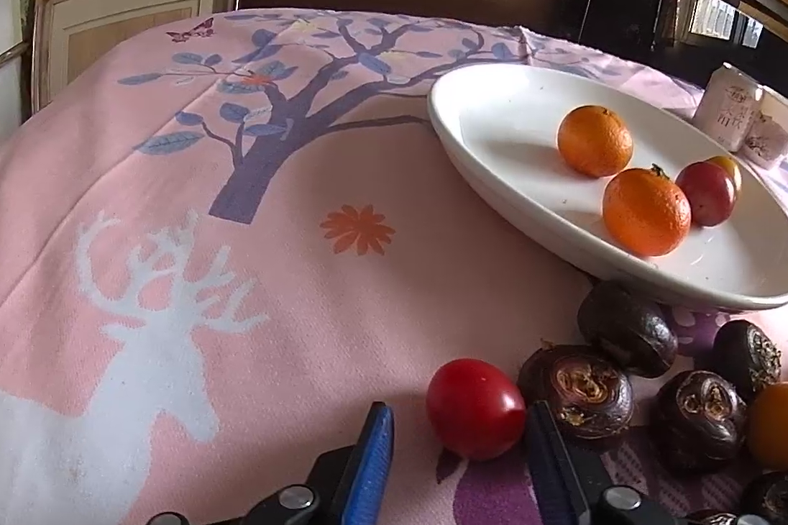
<question>Versus the dark fruit located at (625, 324), is the white plate located at (497, 116) further right or further left in the image?</question>
<answer>left</answer>
<question>Pretend the robot grabs the dark fruit located at (625, 324) and brings it to the small red tomato located at (477, 412). Does the gripper carry it left or right in the frame?</question>
<answer>left</answer>
<question>Could you work out how the orange-yellow fruit located at (597, 146) must move to reach the white plate located at (497, 116), in terms of the camera's left/right, up/down and forward/back? Give it in m. Count right and up and forward as positive.</question>
<answer>-0.053, 0.035, 0.043</answer>
<question>The orange-yellow fruit located at (597, 146) is where the dark fruit located at (625, 324) needs to go. Does it have to move closer to the camera or farther from the camera?</question>
<answer>farther</answer>
<question>To head to the dark fruit located at (625, 324), should the white plate located at (497, 116) move down or up in the image?</question>
<answer>down</answer>
